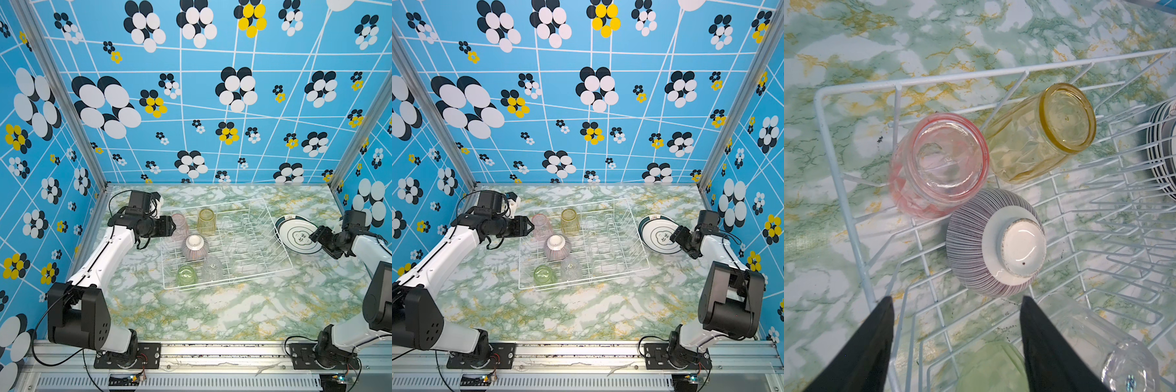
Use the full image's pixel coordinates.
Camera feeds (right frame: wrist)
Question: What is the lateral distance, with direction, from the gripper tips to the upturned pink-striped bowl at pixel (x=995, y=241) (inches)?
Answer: right: 1.5 inches

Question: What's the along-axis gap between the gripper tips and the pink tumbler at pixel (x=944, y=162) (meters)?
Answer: 0.081 meters

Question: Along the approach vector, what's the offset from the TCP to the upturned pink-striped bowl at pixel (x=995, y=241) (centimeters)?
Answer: 9.6 centimeters

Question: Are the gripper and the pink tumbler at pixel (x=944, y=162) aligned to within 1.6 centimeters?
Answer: no

